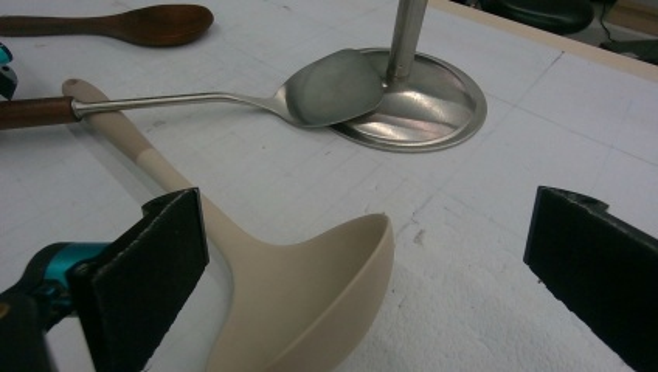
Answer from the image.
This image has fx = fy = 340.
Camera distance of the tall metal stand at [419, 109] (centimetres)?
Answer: I'd say 25.1 cm.
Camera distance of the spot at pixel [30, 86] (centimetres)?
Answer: I'd say 27.8 cm.
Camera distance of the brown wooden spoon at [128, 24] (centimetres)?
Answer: I'd say 33.3 cm.
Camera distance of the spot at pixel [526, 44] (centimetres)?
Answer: I'd say 34.2 cm.
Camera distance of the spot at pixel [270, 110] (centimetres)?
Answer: I'd say 25.9 cm.
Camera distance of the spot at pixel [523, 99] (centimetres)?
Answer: I'd say 27.6 cm.
